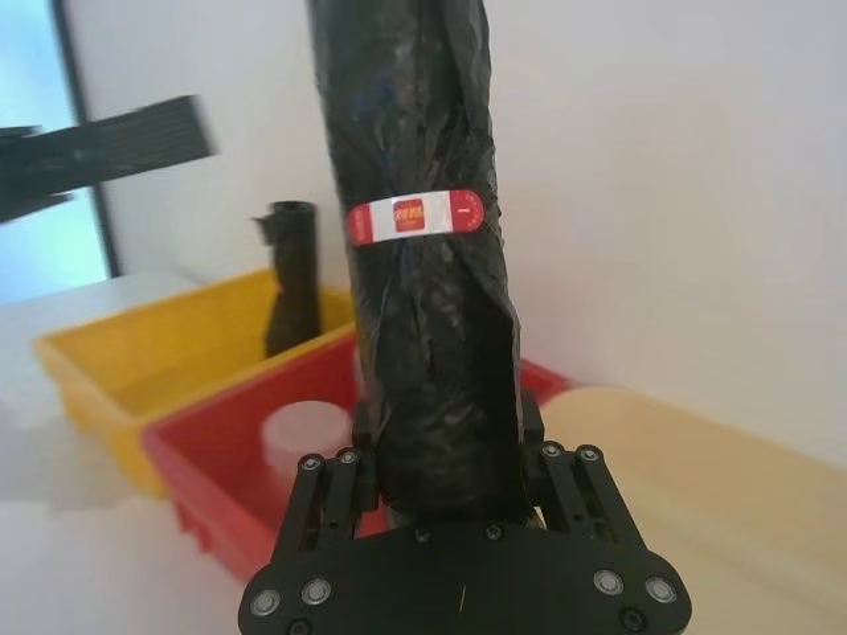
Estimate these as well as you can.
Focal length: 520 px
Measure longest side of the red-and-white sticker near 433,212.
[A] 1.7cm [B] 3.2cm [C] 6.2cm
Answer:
[B] 3.2cm
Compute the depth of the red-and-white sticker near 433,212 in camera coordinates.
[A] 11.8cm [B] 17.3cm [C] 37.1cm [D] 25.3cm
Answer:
[A] 11.8cm
